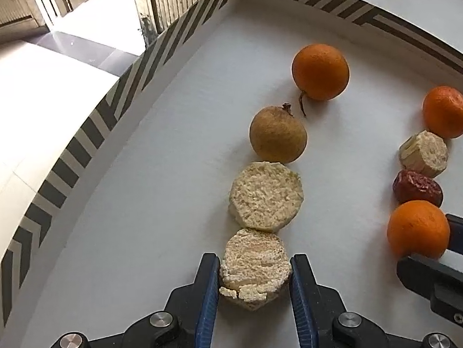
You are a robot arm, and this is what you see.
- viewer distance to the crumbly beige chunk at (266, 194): 12.3 cm.
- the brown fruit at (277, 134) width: 2.4 cm.
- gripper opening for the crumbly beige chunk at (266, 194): 3.0 cm.
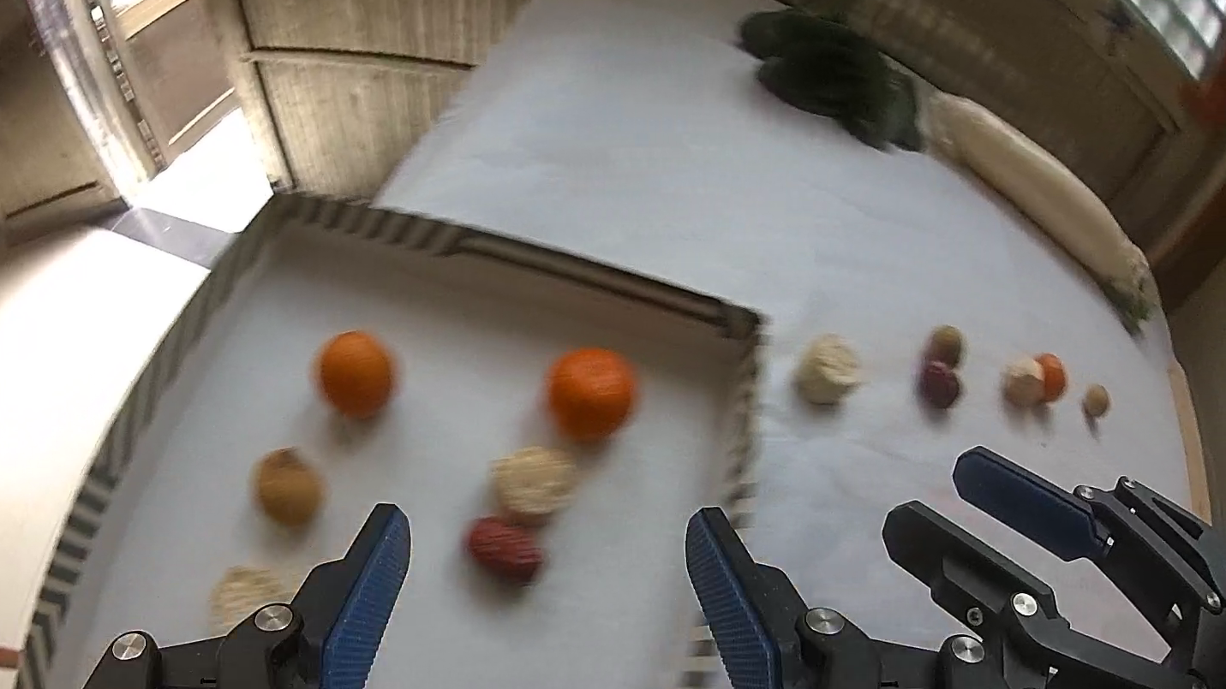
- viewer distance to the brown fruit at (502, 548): 16.3 cm.
